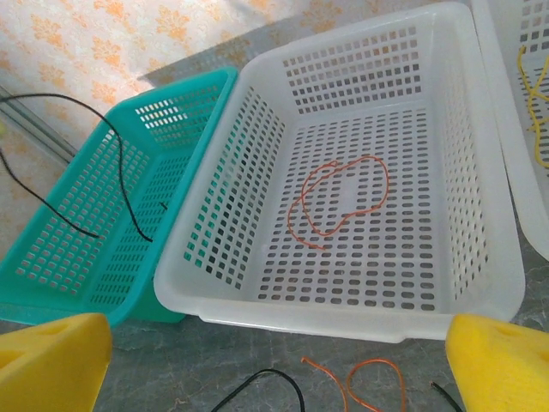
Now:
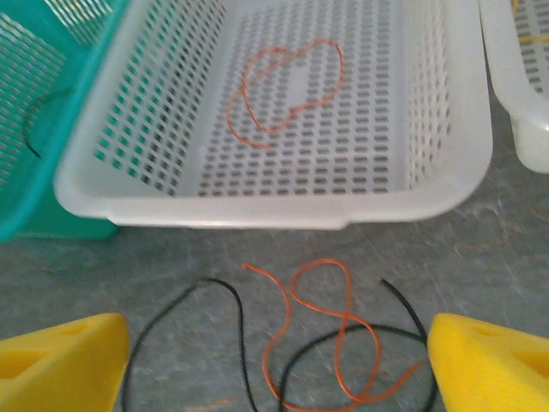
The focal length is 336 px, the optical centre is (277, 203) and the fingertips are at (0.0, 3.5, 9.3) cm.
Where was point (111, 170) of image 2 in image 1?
[194, 268]
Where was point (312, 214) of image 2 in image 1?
[372, 328]
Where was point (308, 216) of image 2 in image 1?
[369, 330]
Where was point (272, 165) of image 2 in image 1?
[327, 265]
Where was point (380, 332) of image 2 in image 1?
out of view
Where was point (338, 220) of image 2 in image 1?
[396, 335]
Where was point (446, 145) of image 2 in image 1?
[485, 272]
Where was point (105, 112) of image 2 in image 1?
[193, 220]
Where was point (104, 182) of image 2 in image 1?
[189, 279]
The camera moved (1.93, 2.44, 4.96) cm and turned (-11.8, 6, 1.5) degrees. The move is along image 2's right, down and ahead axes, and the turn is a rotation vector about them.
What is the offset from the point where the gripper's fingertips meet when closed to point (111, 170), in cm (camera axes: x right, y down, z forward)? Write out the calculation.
In image 1: (194, 268)
Lens distortion: small
Without the rotation = (194, 268) rotated by (11.8, -6, -1.5) degrees = (158, 202)
Disparity in x = 158 − 111 = 47 px
Pixels from centre = 158 − 277 = -119 px
Depth = (focal length × move right − pixels from centre × move ahead) ÷ disparity = (336 × 1.93 − (-119) × 4.96) ÷ 47 = (648.48 − (-590.24)) ÷ 47 = 1238.72 ÷ 47 = 26.4 cm
Right of the camera ≈ -13.2 cm
Down from the camera ≈ -2.6 cm
Offset = (right, down, depth) − fingertips = (-13.2, -2.6, 26.4) − (0.0, 3.5, 9.3) = (-13.2, -6.1, 17.1) cm
Would the fingertips close on that exact spot? no
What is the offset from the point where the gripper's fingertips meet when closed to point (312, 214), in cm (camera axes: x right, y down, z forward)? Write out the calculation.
In image 1: (372, 328)
Lens distortion: small
Without the rotation = (372, 328) rotated by (11.8, -6, -1.5) degrees = (333, 250)
Disparity in y = 250 − 214 = 36 px
Pixels from centre = 250 − 203 = 47 px
Depth = (focal length × move down − pixels from centre × move ahead) ÷ disparity = (336 × 2.44 − 47 × 4.96) ÷ 36 = (819.84 − 233.12) ÷ 36 = 586.72 ÷ 36 = 16.3 cm
Right of the camera = (x − centre x) × depth ÷ focal length = (312 − 277) × 16.3 ÷ 336 = 1.7 cm
Down from the camera = (y − centre y) × depth ÷ focal length = (214 − 203) × 16.3 ÷ 336 = 0.5 cm
Offset = (right, down, depth) − fingertips = (1.7, 0.5, 16.3) − (0.0, 3.5, 9.3) = (1.7, -3.0, 7.0) cm
Would the fingertips close on that exact spot? no
